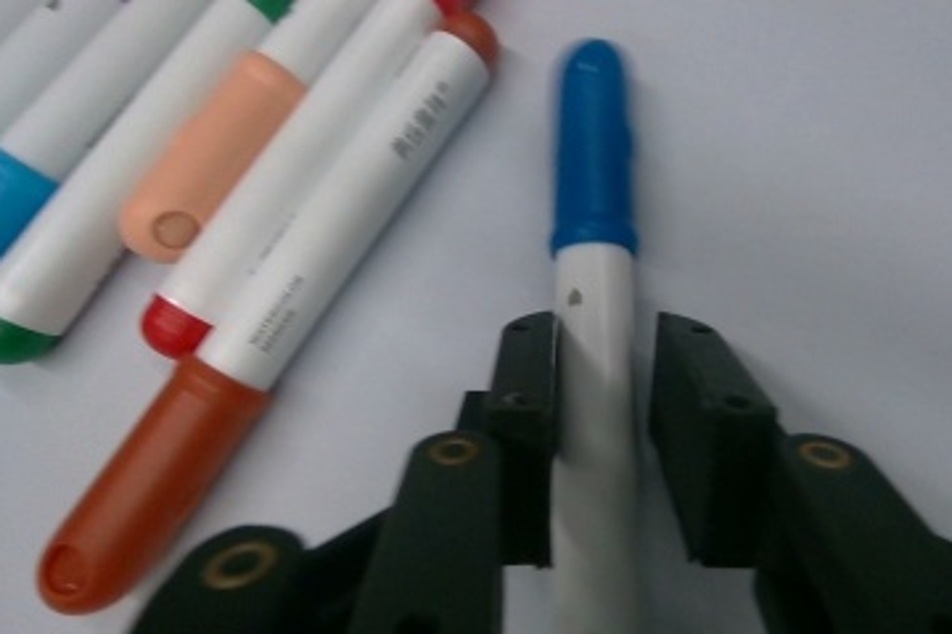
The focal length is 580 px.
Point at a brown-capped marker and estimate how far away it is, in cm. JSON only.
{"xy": [146, 508], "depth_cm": 10.2}
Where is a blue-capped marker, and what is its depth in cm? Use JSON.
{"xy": [596, 283], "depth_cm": 9.5}
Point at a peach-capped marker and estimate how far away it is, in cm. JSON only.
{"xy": [204, 165], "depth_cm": 11.6}
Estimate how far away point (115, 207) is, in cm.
11.7
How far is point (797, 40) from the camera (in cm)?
13.4
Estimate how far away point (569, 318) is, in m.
0.09
